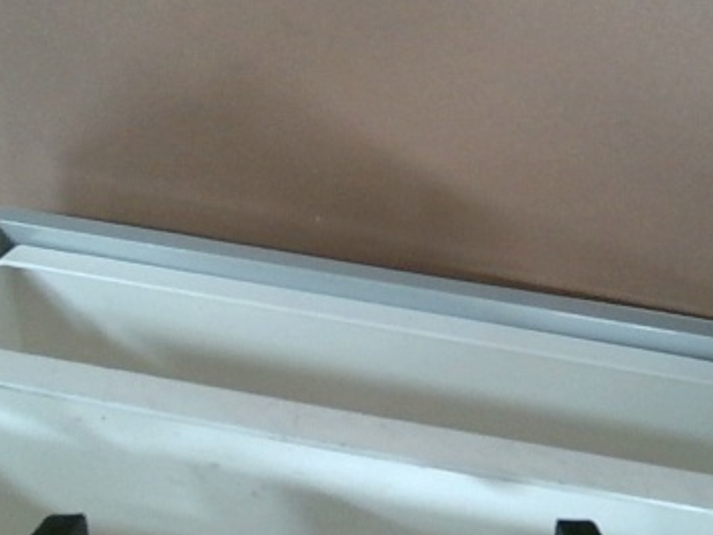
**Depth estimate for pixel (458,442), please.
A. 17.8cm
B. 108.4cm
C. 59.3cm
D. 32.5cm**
A

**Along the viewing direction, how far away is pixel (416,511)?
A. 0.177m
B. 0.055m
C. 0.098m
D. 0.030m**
A

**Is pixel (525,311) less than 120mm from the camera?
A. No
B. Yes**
A

